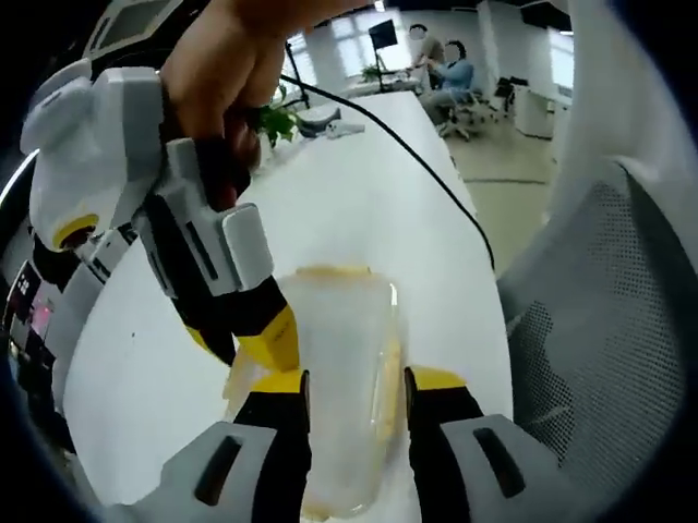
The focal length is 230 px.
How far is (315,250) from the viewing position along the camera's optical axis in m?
0.319

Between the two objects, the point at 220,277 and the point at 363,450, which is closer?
the point at 220,277

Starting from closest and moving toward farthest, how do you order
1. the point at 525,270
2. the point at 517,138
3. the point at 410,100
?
the point at 525,270, the point at 410,100, the point at 517,138

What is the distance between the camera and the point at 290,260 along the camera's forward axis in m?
0.315

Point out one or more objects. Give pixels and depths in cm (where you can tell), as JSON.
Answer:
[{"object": "clear plastic food container", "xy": [333, 381]}, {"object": "white table", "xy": [359, 208], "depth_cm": 36.4}]

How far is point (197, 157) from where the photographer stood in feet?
0.220

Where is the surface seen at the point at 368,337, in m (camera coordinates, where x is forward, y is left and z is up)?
(0.215, -0.013, -0.072)

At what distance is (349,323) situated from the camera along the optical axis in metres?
0.230

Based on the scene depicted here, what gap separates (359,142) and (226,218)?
0.624 metres

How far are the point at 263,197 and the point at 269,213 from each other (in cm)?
8.9

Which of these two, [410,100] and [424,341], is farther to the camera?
[410,100]

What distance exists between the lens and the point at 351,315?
23.6 centimetres

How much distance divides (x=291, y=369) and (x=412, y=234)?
0.777 ft

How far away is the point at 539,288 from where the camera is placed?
168 mm

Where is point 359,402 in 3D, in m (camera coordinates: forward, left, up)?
(0.173, -0.004, -0.120)

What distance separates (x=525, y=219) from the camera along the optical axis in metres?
1.293

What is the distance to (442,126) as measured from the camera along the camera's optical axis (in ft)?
7.342

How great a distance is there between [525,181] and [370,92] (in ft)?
7.488
